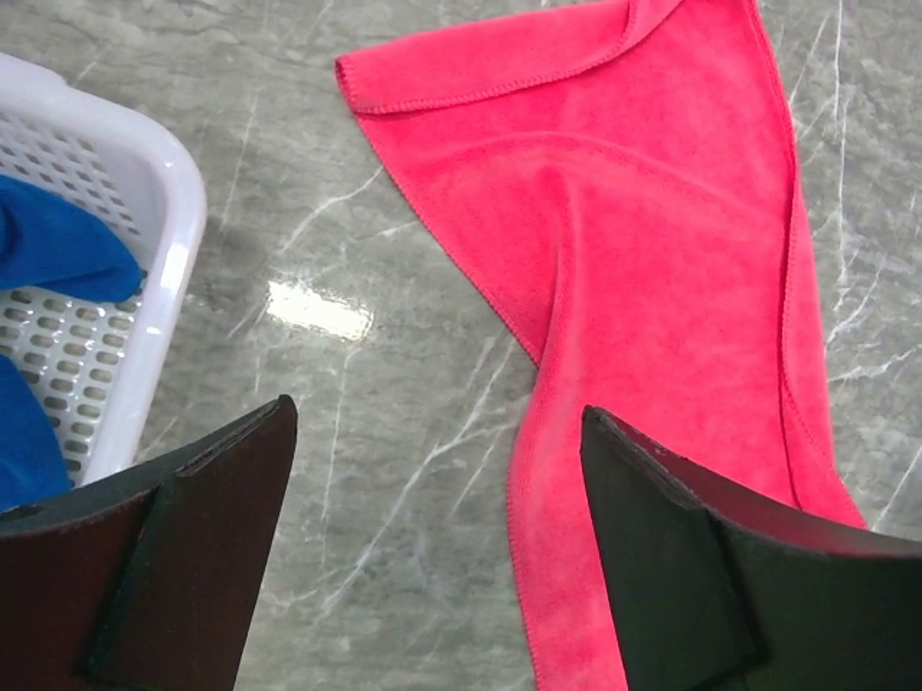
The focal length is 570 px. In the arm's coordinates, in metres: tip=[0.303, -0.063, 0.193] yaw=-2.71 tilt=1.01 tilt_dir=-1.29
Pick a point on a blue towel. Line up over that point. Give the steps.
Blue towel: pixel (59, 248)
Going straight down, the gripper lands at: (375, 412)
Error right in the picture: about -0.155 m
Error up in the picture: about 0.076 m
Picture right, in the arm's axes = (cos(yaw), sin(yaw)) = (cos(-2.71), sin(-2.71)) = (-0.908, -0.418)
Picture up, in the arm's axes = (-sin(yaw), cos(yaw)) = (0.418, -0.908)
Move = error right * picture right + error up * picture up = -0.155 * (-0.908, -0.418) + 0.076 * (0.418, -0.908) = (0.173, -0.004) m
Target = tip + move = (0.303, -0.063) + (0.173, -0.004) = (0.476, -0.067) m
Distance to move = sqrt(0.173^2 + (-0.004)^2) = 0.173 m
Lined up before moving (within 0.02 m)? 0.173 >= 0.02, so no
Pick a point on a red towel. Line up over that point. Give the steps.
Red towel: pixel (594, 154)
Going straight down, the gripper lands at: (375, 412)
Error right in the picture: about 0.134 m
Error up in the picture: about 0.166 m
Picture right, in the arm's axes = (cos(yaw), sin(yaw)) = (cos(-2.71), sin(-2.71)) = (-0.908, -0.418)
Picture up, in the arm's axes = (-sin(yaw), cos(yaw)) = (0.418, -0.908)
Move = error right * picture right + error up * picture up = 0.134 * (-0.908, -0.418) + 0.166 * (0.418, -0.908) = (-0.052, -0.207) m
Target = tip + move = (0.303, -0.063) + (-0.052, -0.207) = (0.251, -0.270) m
Distance to move = sqrt((-0.052)^2 + (-0.207)^2) = 0.213 m
Lined up before moving (within 0.02 m)? 0.213 >= 0.02, so no
